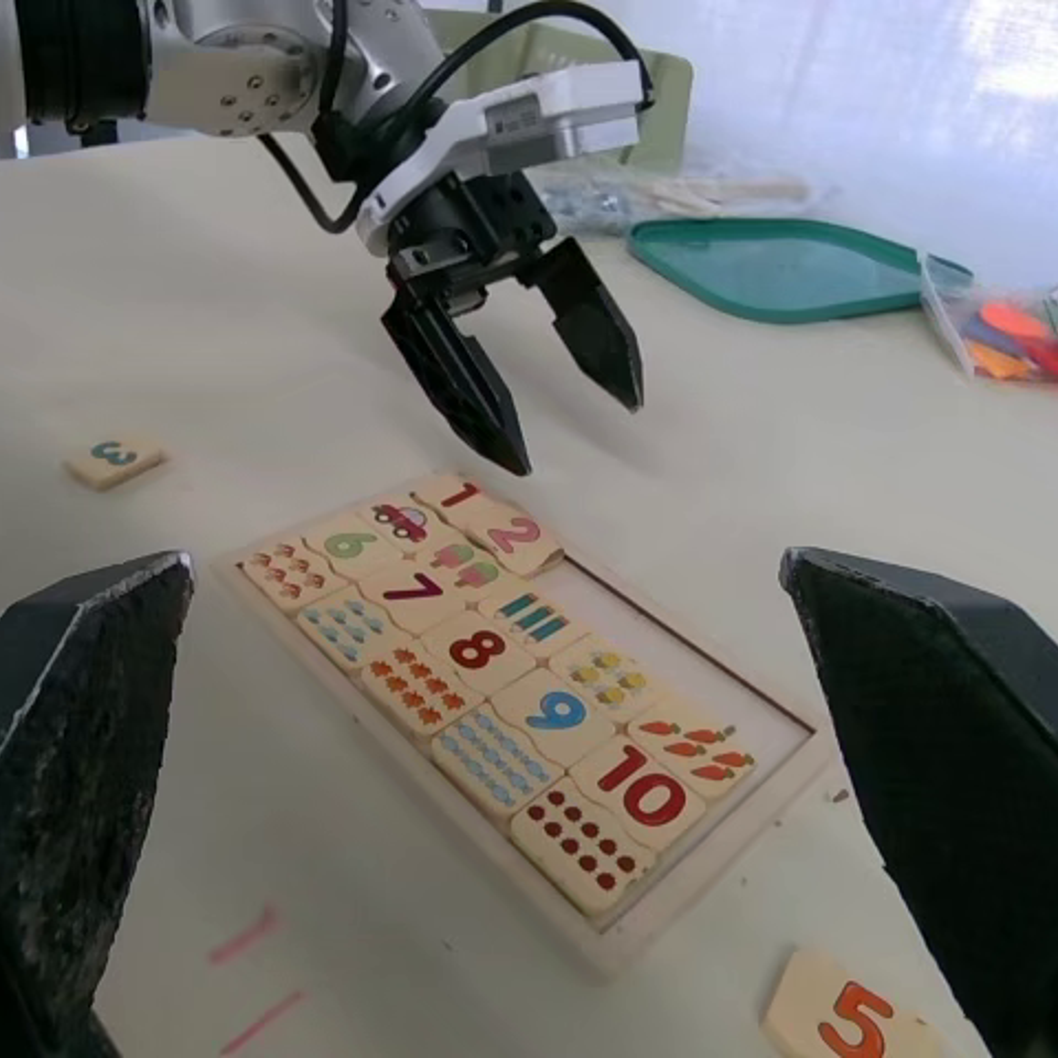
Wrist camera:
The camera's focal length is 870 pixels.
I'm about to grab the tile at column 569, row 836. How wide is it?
Roughly 3 cm
